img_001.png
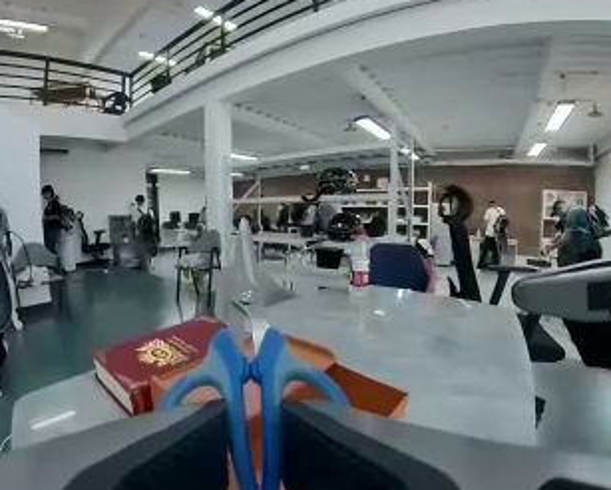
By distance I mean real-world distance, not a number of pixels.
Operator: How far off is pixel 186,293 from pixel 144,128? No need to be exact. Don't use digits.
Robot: two hundred sixty-four centimetres
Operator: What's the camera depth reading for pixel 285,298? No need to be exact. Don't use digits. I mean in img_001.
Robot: one hundred thirty-six centimetres
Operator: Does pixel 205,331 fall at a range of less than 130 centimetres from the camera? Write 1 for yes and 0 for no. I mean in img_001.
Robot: 1
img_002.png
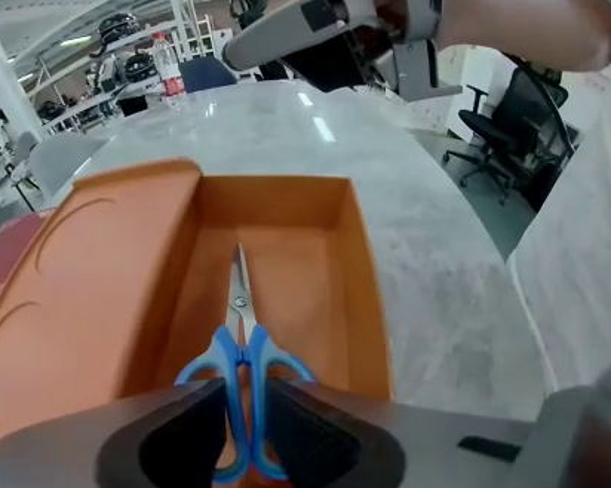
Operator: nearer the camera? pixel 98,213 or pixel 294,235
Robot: pixel 98,213
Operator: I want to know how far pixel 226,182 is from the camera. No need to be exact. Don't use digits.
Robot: seventeen centimetres
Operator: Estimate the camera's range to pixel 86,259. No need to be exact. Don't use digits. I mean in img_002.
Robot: ten centimetres
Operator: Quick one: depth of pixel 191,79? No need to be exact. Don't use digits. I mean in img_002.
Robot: one hundred seven centimetres
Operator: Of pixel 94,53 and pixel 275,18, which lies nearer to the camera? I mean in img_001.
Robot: pixel 275,18
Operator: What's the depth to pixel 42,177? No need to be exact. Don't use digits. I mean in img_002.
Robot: forty-one centimetres
